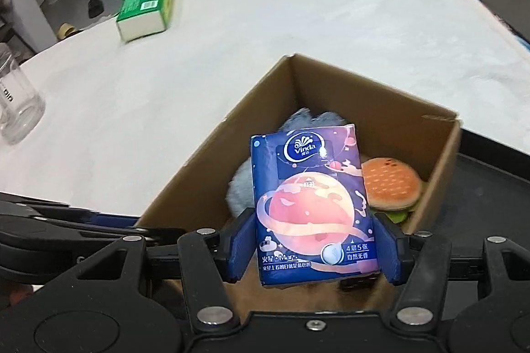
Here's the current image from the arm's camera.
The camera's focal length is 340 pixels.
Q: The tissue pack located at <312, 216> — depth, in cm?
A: 12.2
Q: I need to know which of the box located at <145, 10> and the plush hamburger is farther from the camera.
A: box
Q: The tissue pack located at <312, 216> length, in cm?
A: 5.9
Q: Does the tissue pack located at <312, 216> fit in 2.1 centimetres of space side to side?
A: no
